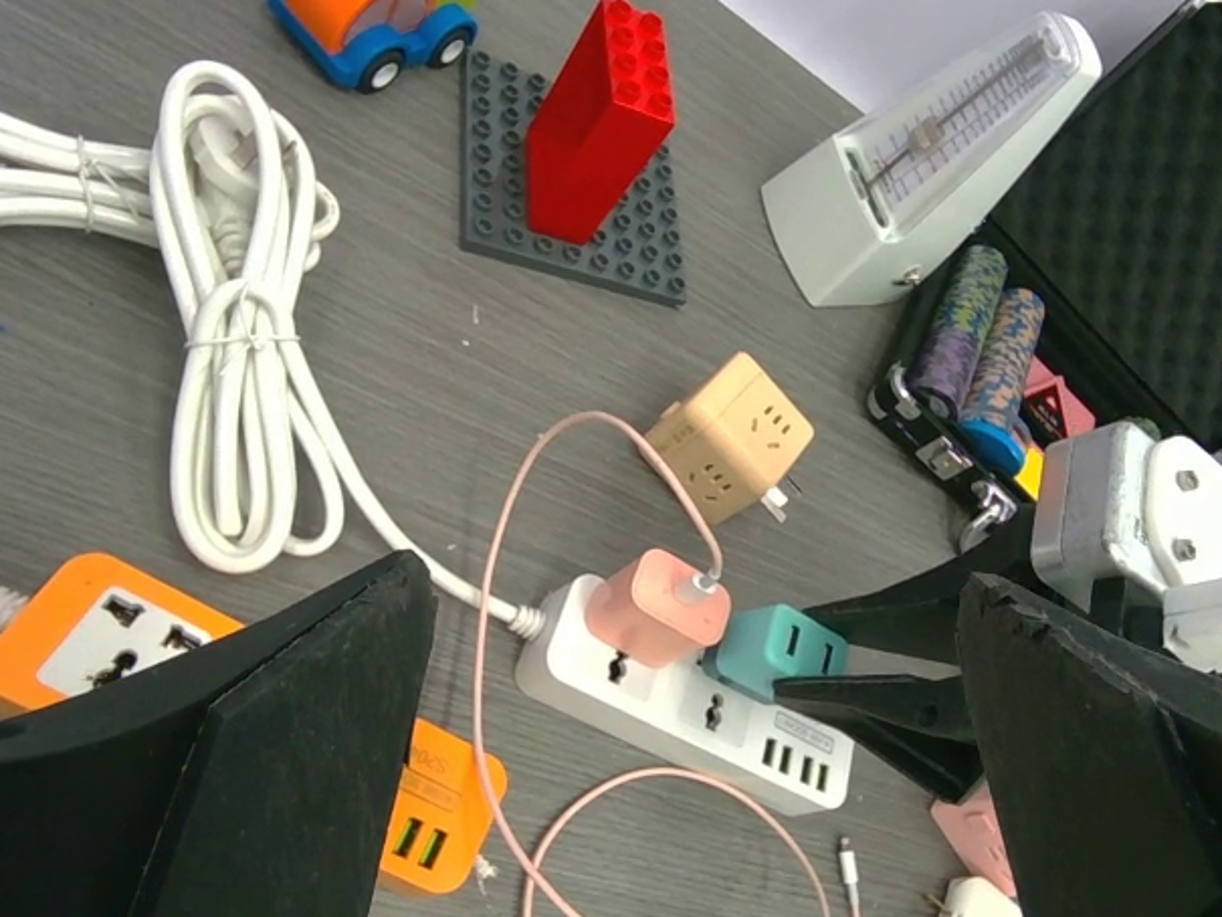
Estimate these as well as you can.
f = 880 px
Is the pink plug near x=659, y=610 narrow enough for the jaws at an opening of 30 millimetres?
Nope

The pink plug near x=659, y=610 needs to end up where the white power strip near x=669, y=707 is; how far left/right, up/down and forward/back should it go by the camera's axes? Answer in millimeters. Count right and up and forward as positive.
(+2, -46, +37)

